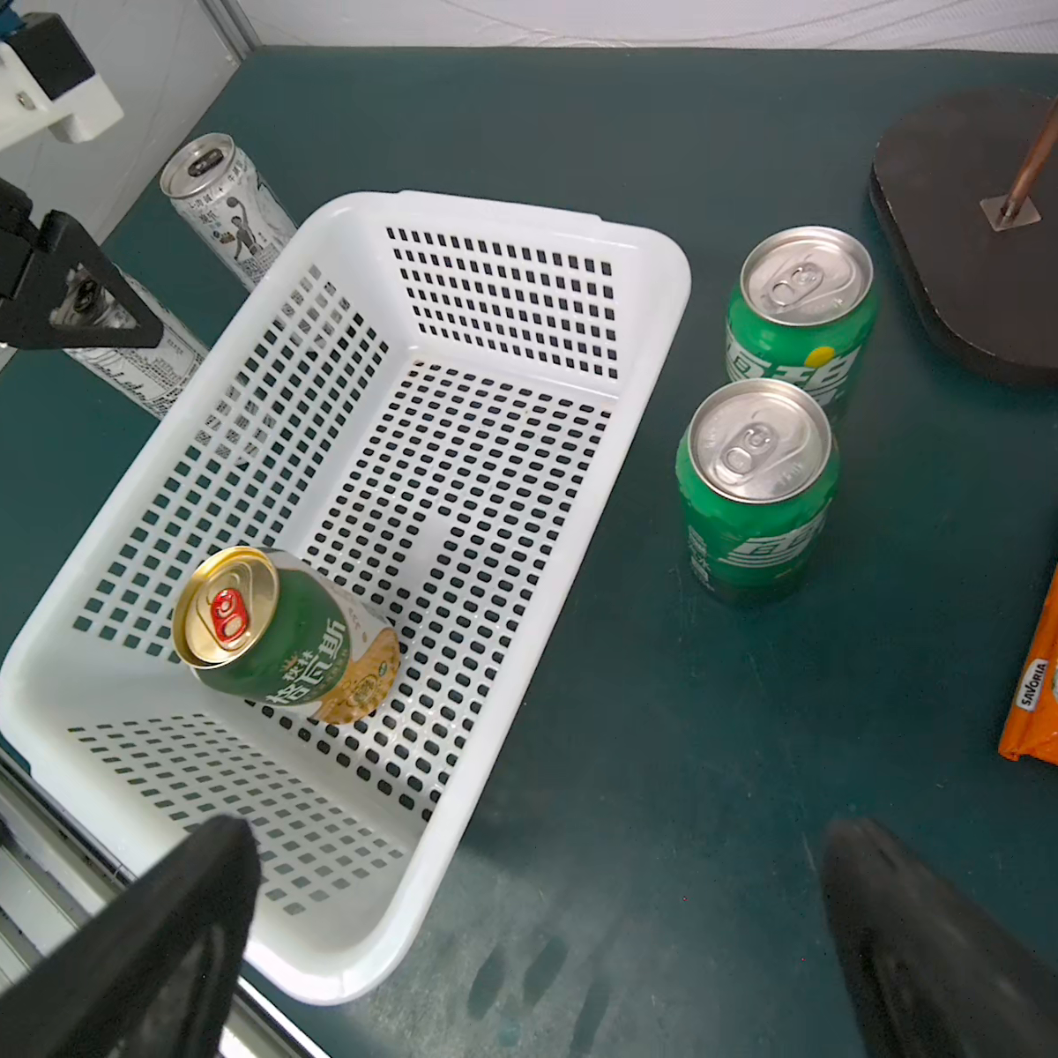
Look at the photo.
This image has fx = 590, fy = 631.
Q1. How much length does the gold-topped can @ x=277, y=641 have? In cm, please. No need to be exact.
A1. It comes to about 12 cm.

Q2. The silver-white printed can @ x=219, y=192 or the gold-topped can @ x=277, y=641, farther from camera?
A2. I think the silver-white printed can.

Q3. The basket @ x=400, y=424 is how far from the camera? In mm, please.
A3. Looks like 448 mm.

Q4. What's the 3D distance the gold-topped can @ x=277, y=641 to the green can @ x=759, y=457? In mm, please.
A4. ~222 mm

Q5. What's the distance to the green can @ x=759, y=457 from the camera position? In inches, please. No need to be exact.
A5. Maybe 10 in.

